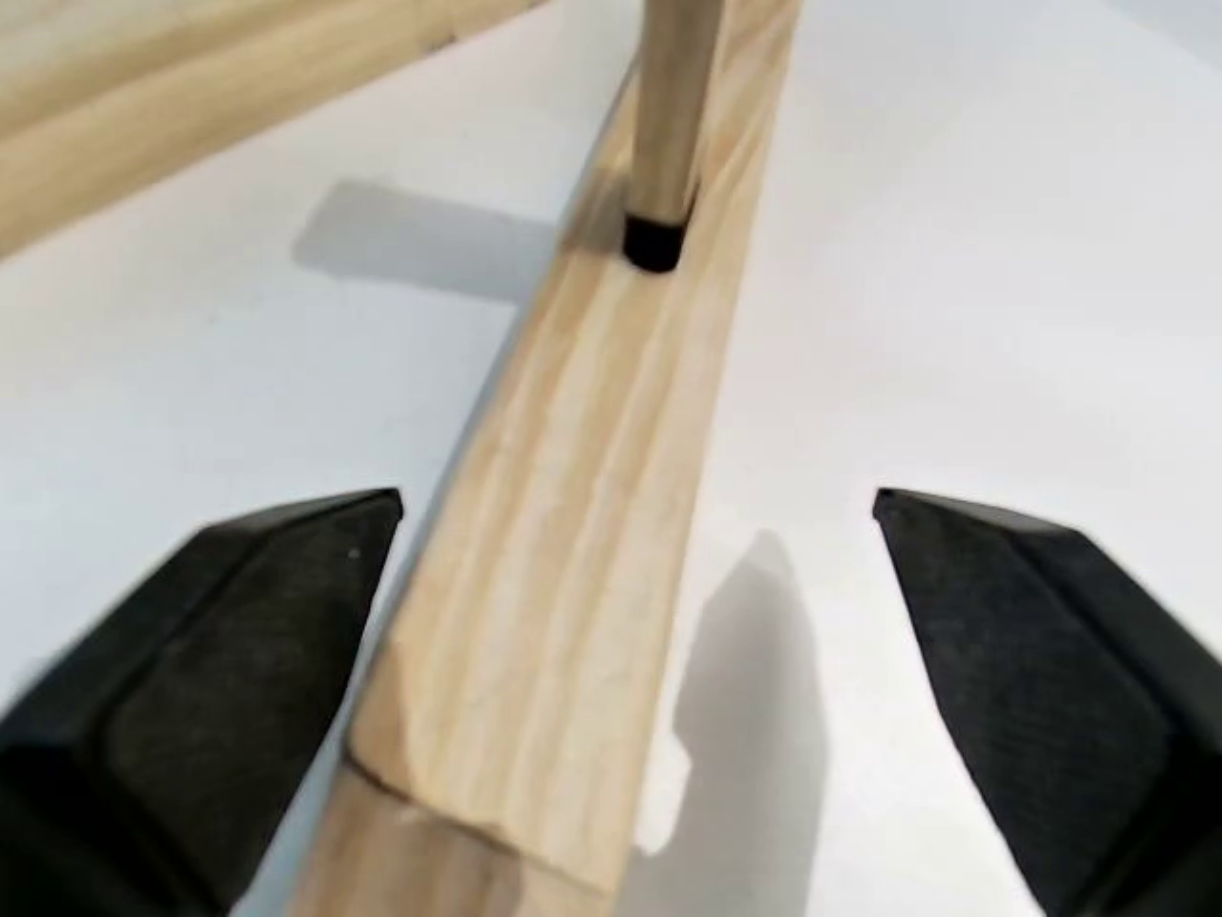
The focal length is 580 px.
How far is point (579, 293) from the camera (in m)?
0.12
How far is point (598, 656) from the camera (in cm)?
8.6
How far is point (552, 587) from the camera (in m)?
0.09
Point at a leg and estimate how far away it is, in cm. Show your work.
Location: (669, 170)
Opposite edges: (637, 128), (699, 137)
Span in pixels = √((699 − 637)² + (137 − 128)²) = 63 px
Actual span ≈ 1.2 cm
Depth = focal length × actual span / span in pixels = 580 × 1.2 / 63 = 11.0 cm
